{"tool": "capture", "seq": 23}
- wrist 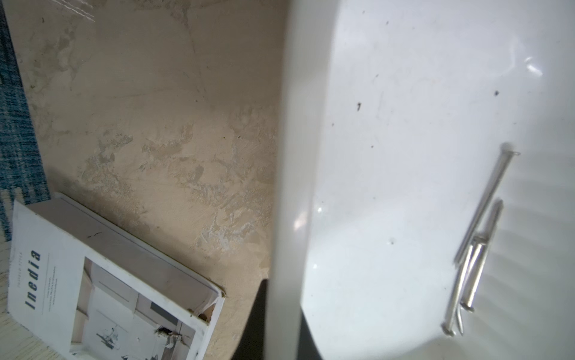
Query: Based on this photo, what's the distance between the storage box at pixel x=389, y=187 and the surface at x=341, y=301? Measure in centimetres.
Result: Approximately 7.1 centimeters.
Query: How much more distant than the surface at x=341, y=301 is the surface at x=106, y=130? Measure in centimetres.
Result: Around 11.7 centimeters deeper.
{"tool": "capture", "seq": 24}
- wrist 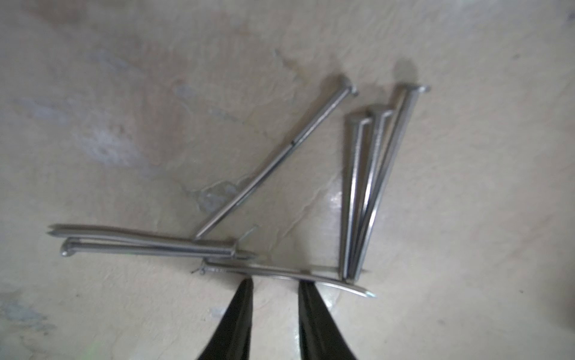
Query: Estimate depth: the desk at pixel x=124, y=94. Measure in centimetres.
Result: Roughly 5.3 centimeters from the viewpoint.
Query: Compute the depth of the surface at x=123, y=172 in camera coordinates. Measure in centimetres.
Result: It's 6.4 centimeters away.
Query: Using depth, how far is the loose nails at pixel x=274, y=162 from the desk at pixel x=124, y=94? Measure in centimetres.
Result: I get 4.3 centimeters.
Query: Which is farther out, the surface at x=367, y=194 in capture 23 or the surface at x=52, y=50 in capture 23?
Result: Farther: the surface at x=52, y=50 in capture 23
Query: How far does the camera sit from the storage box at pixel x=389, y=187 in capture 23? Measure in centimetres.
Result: Roughly 11.0 centimeters.
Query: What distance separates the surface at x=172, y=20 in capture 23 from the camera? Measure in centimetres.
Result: Somewhere near 20.4 centimeters.
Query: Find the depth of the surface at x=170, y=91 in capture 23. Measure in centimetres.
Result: It's about 21.6 centimeters away.
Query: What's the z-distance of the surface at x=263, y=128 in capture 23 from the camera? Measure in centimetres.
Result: That's 19.9 centimeters.
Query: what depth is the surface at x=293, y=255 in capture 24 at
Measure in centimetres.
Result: Roughly 8.0 centimeters.
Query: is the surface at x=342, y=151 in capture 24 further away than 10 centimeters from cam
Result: no
